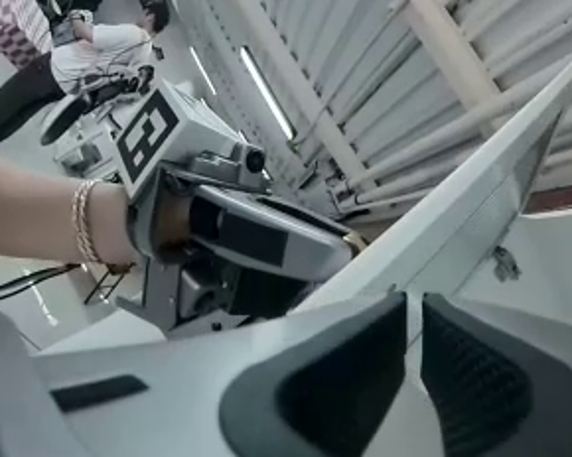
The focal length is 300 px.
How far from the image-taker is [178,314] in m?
0.22

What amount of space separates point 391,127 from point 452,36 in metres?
1.17

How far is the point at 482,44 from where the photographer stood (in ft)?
3.52

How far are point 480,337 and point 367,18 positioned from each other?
7.363 ft

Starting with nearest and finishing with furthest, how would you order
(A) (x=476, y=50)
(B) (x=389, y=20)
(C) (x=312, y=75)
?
(A) (x=476, y=50) < (B) (x=389, y=20) < (C) (x=312, y=75)

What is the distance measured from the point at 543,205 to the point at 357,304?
1.21 m

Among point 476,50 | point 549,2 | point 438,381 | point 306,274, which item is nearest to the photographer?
point 438,381

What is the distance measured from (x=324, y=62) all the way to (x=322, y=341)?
296.1 cm

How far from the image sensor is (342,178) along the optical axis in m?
3.58

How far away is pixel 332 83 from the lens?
2683 millimetres

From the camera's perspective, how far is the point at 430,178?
5.074 feet

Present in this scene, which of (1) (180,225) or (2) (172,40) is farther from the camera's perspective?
(2) (172,40)

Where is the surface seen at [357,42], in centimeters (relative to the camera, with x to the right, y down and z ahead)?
(46.3, -141.7, 196.4)

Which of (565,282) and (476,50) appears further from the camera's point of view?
(476,50)

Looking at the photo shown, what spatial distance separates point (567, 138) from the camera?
0.69 metres

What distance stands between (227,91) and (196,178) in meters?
6.15

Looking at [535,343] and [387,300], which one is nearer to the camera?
[535,343]

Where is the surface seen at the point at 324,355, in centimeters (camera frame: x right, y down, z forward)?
(0.8, 3.3, 7.9)

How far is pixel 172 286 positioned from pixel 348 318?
151 millimetres

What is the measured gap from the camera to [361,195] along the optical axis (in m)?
2.59

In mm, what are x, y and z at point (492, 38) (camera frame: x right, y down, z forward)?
(950, -919, 1002)

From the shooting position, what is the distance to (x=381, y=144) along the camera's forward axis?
2.58m

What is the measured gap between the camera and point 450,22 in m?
1.11
